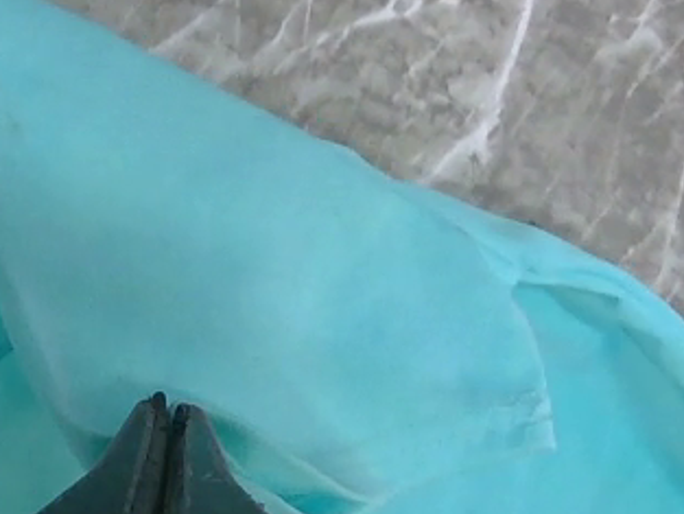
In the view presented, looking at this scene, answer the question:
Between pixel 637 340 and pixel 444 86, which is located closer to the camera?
pixel 444 86

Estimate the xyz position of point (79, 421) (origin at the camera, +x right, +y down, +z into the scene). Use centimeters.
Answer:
(-6.8, 4.2, 21.3)

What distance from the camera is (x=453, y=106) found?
0.968ft

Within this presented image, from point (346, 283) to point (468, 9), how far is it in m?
0.100

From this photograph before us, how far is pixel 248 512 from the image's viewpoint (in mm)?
93

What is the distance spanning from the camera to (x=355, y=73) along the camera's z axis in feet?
0.886

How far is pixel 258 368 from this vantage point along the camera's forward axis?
9.59 inches

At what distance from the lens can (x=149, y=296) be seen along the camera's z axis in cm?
22.2

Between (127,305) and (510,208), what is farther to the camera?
(510,208)

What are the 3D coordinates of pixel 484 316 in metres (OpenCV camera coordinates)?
(0.048, 0.021, 0.304)

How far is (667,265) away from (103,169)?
25.3 centimetres

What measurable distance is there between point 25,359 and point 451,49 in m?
0.169

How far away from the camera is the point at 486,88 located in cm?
30.2

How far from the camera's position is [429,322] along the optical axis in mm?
289

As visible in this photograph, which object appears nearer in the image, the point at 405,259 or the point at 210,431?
the point at 210,431

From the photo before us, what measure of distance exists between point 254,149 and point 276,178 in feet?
0.034

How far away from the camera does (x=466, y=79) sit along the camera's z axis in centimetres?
29.7

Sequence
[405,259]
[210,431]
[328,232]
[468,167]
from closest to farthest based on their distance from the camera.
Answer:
[210,431]
[328,232]
[405,259]
[468,167]

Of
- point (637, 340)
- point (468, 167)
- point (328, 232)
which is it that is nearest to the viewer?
point (328, 232)

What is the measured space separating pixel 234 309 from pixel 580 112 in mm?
162

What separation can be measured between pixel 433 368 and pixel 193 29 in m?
0.134

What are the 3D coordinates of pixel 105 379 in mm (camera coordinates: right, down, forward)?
(-62, 32, 216)

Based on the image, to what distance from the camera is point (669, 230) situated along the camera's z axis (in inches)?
14.68
